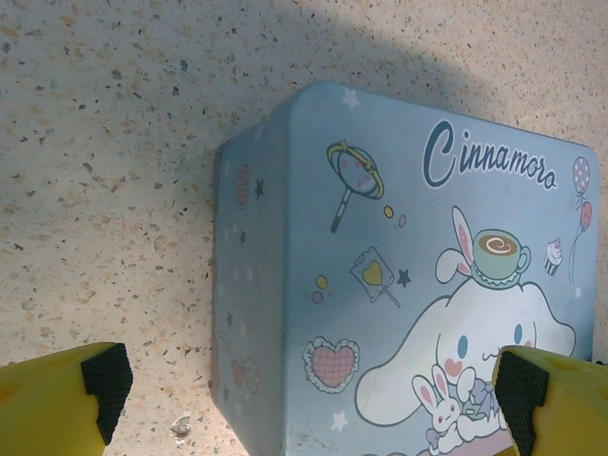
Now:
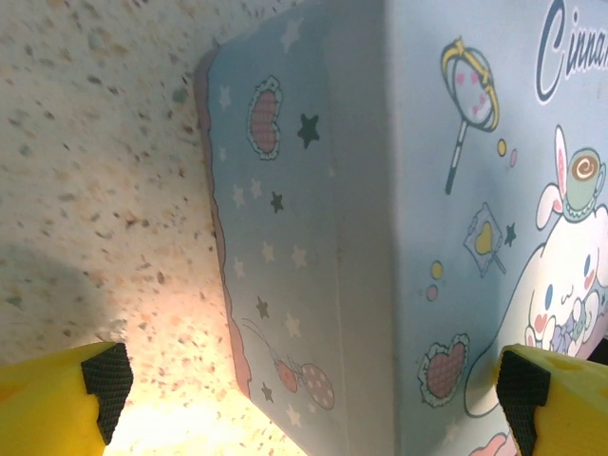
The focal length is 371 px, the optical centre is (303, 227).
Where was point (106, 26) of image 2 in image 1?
[164, 233]
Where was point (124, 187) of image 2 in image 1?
[182, 329]
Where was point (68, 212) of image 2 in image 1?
[149, 352]
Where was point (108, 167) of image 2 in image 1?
[171, 319]
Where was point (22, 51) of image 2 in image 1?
[119, 263]
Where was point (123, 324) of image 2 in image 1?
[188, 419]
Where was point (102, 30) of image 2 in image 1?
[161, 237]
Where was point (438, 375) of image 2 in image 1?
moved
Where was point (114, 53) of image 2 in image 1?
[169, 248]
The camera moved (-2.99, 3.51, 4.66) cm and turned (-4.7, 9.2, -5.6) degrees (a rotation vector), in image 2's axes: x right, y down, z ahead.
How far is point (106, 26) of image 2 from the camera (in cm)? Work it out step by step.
In image 1: (164, 233)
Lens distortion: small
With the camera's turn undone = (164, 233) rotated by (4.7, -9.2, 5.6) degrees = (92, 184)
Shift in y = 184 - 26 = 158 px
Pixels from centre = 184 - 227 = -43 px
Depth = (focal length · move down - pixels from centre · move ahead) / shift = (371 · 3.51 - (-43) · 4.66) / 158 = (1302.21 - (-200.38)) / 158 = 1502.59 / 158 = 9.5 cm
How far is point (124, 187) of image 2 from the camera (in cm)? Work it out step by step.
In image 1: (182, 329)
Lens distortion: small
With the camera's turn undone = (182, 329) rotated by (4.7, -9.2, 5.6) degrees = (106, 287)
Shift in y = 287 - 187 = 100 px
Pixels from centre = 287 - 227 = 60 px
Depth = (focal length · move down - pixels from centre · move ahead) / shift = (371 · 3.51 - 60 · 4.66) / 100 = (1302.21 - 279.6) / 100 = 1022.61 / 100 = 10.2 cm
